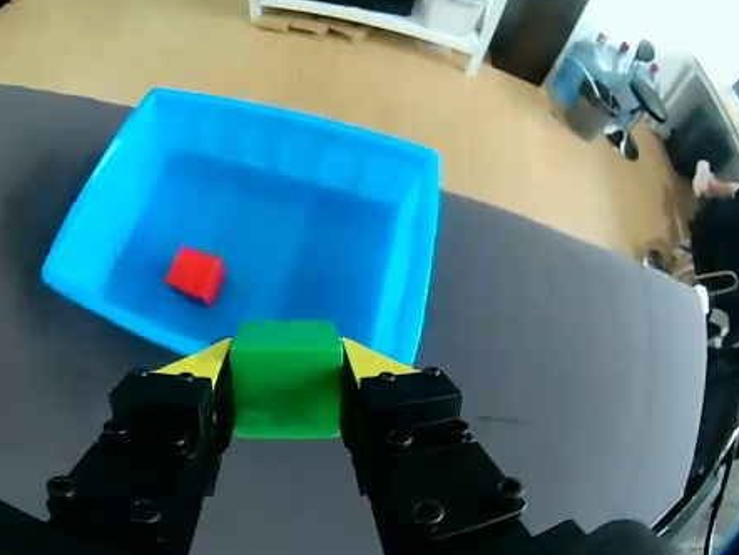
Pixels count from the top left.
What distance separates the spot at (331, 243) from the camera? Roughly 27.3 cm.
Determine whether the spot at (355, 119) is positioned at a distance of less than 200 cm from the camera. Yes
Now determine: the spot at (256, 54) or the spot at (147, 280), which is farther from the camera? It would be the spot at (256, 54).
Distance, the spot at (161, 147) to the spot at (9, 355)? My estimate is 24.2 cm.
